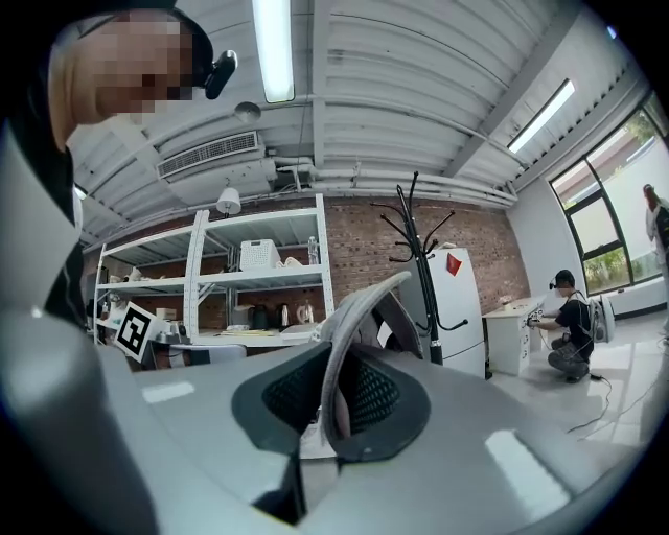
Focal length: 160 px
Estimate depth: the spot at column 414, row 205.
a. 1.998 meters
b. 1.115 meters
a.
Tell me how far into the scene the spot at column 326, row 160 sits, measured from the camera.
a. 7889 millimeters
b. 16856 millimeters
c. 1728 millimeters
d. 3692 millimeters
c.
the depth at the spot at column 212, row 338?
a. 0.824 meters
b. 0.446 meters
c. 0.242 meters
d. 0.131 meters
a.
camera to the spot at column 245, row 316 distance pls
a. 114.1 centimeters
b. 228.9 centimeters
a.
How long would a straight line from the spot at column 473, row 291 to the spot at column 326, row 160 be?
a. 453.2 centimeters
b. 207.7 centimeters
b.
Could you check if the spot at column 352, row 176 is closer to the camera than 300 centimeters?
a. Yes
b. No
a.
